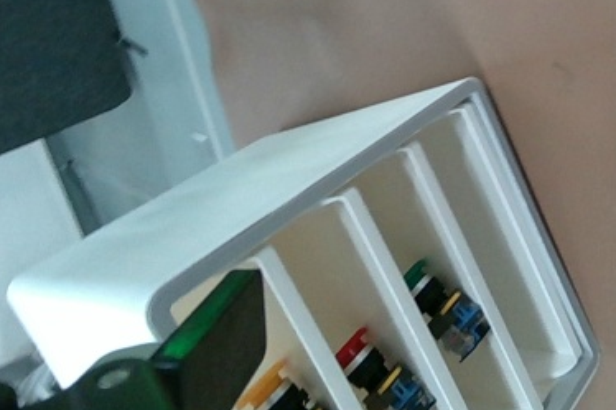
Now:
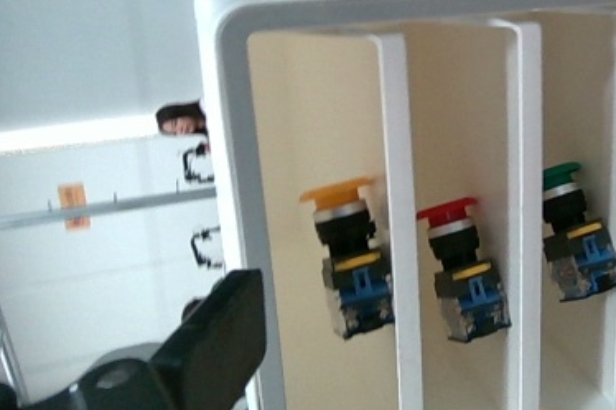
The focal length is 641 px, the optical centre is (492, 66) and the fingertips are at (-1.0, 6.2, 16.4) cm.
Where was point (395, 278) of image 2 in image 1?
out of view
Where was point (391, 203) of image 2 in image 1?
[316, 363]
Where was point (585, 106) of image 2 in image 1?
[408, 219]
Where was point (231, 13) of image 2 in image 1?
[152, 300]
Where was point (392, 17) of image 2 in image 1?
[261, 238]
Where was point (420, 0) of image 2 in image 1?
[274, 216]
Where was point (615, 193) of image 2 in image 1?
[456, 265]
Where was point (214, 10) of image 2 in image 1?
[125, 304]
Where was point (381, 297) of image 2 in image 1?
out of view
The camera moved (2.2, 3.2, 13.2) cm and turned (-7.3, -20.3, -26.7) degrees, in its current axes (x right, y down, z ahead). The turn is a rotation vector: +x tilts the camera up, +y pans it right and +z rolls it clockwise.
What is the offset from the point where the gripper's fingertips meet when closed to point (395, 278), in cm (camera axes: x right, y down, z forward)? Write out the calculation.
Same point in image 1: out of view, so can't triangulate
Estimated depth ≈ 29.6 cm
Right of the camera = (x − centre x) × depth ÷ focal length = (395 − 492) × 29.6 ÷ 641 = -4.5 cm
Down from the camera = (y − centre y) × depth ÷ focal length = (278 − 66) × 29.6 ÷ 641 = 9.8 cm
Offset = (right, down, depth) − fingertips = (-4.5, 9.8, 29.6) − (-1.0, 6.2, 16.4) = (-3.5, 3.6, 13.2) cm
Would closing now pinch that exact spot? no
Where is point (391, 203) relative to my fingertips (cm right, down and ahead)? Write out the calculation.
Same point in image 1: (316, 363)
Lens distortion: small
With the camera's turn undone = (316, 363) rotated by (7.3, 20.3, 26.7) degrees = (457, 208)
Parallax in x = 457 − 391 = 66 px
Pixels from centre = 457 − 492 = -35 px
Depth = (focal length × move right − pixels from centre × move ahead) ÷ parallax = (641 × 2.2 − (-35) × 13.2) ÷ 66 = (1410.2 − (-462)) ÷ 66 = 1872.2 ÷ 66 = 28.4 cm
Right of the camera = (x − centre x) × depth ÷ focal length = (391 − 492) × 28.4 ÷ 641 = -4.5 cm
Down from the camera = (y − centre y) × depth ÷ focal length = (203 − 66) × 28.4 ÷ 641 = 6.1 cm
Offset = (right, down, depth) − fingertips = (-4.5, 6.1, 28.4) − (-1.0, 6.2, 16.4) = (-3.5, -0.1, 12.0) cm
Would closing now pinch that exact spot? no
